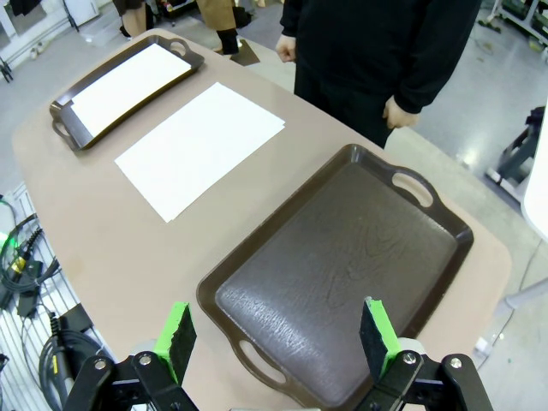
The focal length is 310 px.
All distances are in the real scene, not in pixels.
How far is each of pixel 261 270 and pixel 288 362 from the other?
134 mm

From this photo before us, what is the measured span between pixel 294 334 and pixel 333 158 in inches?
10.53

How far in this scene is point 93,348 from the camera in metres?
0.44

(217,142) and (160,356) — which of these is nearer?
(160,356)

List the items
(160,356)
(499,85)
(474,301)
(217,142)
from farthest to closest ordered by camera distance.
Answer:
(499,85) > (217,142) > (474,301) > (160,356)

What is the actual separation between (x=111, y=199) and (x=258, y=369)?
1.214 ft

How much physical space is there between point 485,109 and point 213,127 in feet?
6.21

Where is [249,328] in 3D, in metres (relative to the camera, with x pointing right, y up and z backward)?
(-0.023, -0.151, -0.399)

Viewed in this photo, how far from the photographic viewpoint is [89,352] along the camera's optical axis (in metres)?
0.44

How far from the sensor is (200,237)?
1.509 feet

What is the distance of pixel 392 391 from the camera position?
0.08m

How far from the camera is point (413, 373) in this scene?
3.23 inches

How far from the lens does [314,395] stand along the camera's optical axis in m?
0.35

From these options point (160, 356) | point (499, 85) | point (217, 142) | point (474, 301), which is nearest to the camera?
point (160, 356)

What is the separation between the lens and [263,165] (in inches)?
20.06

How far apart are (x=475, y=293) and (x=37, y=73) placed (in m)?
3.44

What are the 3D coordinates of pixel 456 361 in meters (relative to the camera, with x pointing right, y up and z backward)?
(0.064, -0.049, -0.083)

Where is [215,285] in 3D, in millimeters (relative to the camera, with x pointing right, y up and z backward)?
(-72, -98, -424)

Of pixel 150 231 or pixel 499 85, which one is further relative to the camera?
pixel 499 85

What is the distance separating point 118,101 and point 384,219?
1.928 ft

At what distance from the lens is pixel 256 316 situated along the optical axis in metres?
0.41

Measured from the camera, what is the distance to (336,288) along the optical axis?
0.41 m

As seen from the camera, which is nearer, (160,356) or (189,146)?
(160,356)
